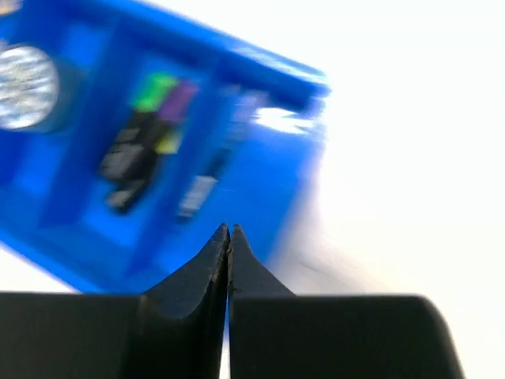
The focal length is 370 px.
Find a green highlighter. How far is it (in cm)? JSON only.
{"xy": [160, 83], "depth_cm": 31.8}
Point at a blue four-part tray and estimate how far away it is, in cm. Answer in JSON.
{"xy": [26, 187], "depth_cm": 34.8}
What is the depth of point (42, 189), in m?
0.345
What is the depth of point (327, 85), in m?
0.231
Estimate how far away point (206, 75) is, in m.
0.277
